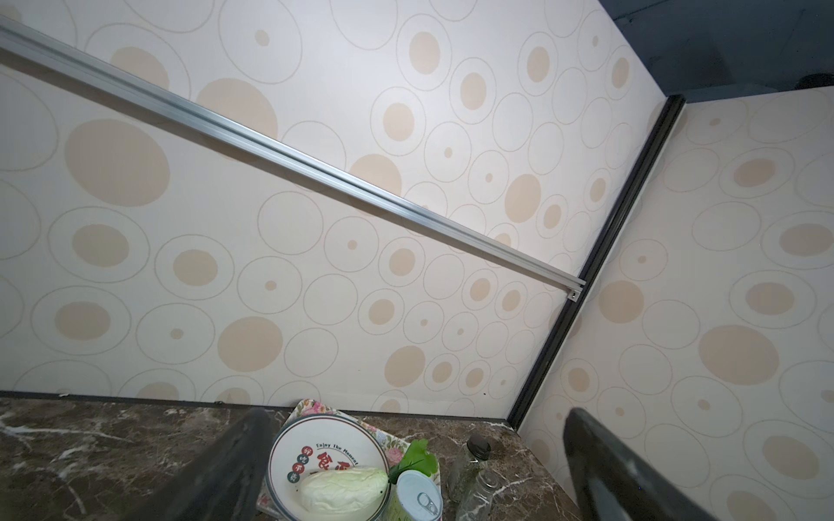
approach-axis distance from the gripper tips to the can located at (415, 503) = 0.16 metres.
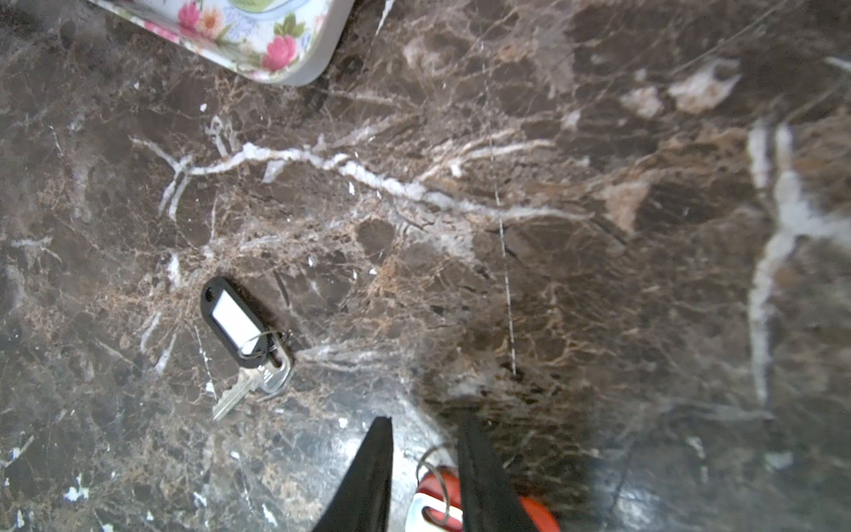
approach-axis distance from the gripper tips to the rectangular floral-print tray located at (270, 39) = 0.10 metres.
